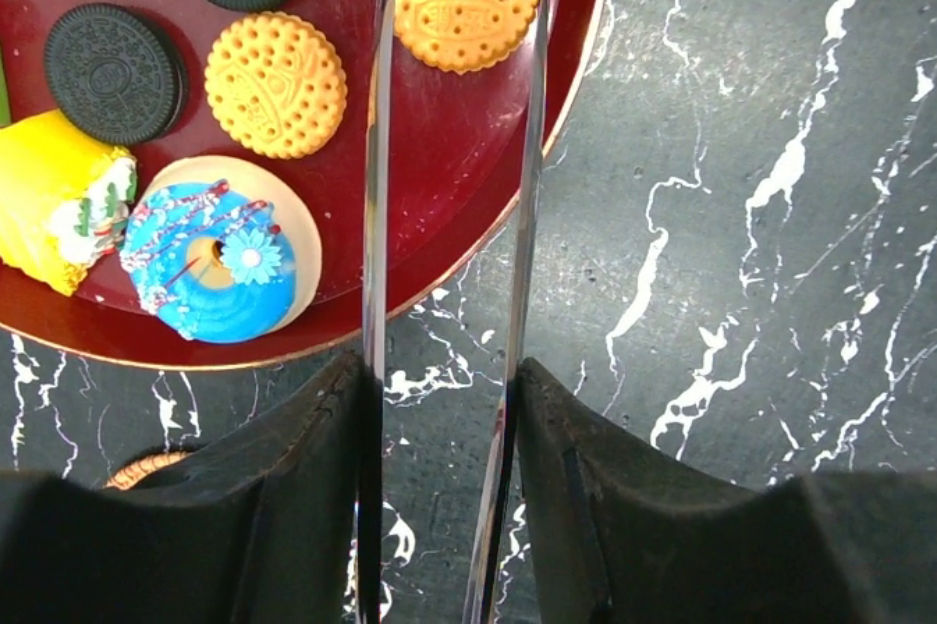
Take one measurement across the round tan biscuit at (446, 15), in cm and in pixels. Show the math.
Actual span ≈ 4.3 cm
Edges: (394, 15), (533, 15)
Span in the image = 533 - 394 = 139 px
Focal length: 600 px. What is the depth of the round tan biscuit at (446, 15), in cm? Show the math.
Depth = focal length * actual span / span in the image = 600 * 4.3 / 139 = 18.6 cm
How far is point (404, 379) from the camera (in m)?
0.26
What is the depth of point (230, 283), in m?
0.21
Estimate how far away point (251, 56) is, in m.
0.20
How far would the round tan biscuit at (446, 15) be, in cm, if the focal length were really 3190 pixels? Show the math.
Depth = focal length * actual span / span in the image = 3190 * 4.3 / 139 = 98.7 cm
